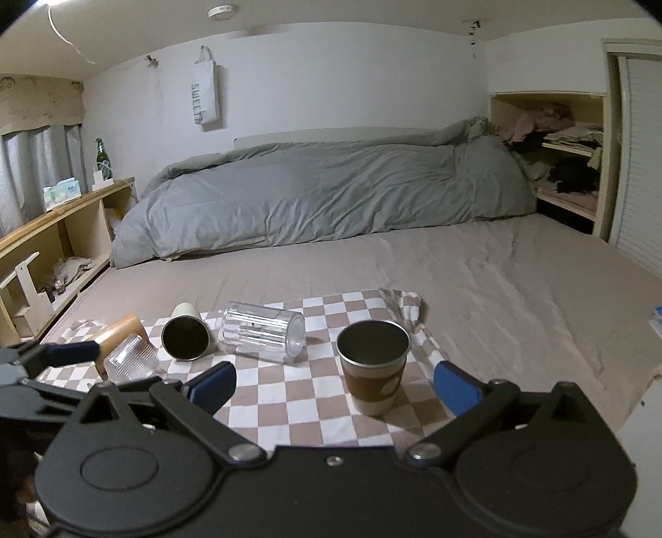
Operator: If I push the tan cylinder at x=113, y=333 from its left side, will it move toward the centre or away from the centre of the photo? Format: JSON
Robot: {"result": "toward the centre"}
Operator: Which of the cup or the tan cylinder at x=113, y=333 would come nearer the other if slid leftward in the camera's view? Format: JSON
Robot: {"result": "the cup"}
